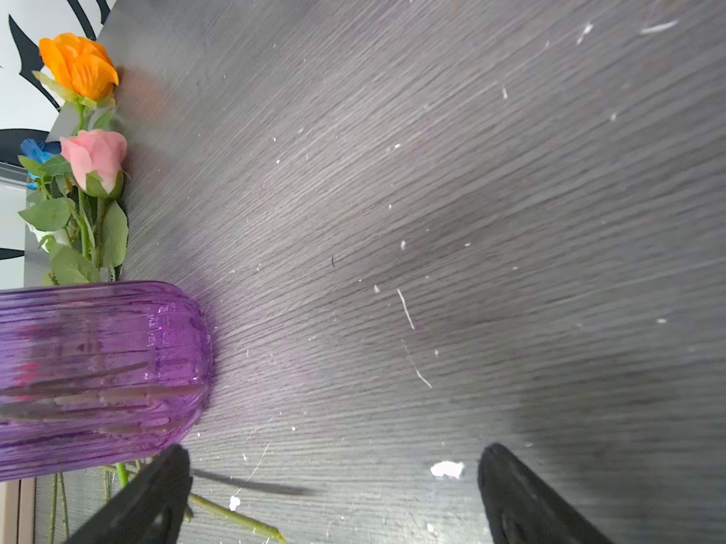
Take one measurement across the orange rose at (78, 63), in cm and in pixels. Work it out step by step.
True size ≈ 5.3 cm
Edge pixels: (66, 88), (90, 40)
Apparent size = √((90 − 66)² + (88 − 40)²) = 54 px
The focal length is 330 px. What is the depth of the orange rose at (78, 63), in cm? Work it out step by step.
Distance = focal length × true size ÷ apparent size = 330 × 5.3 ÷ 54 = 32.4 cm
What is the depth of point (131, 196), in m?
0.327
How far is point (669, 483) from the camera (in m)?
0.084
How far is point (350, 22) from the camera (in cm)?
16.6
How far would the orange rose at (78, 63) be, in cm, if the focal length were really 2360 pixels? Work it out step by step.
Distance = focal length × true size ÷ apparent size = 2360 × 5.3 ÷ 54 = 231.6 cm
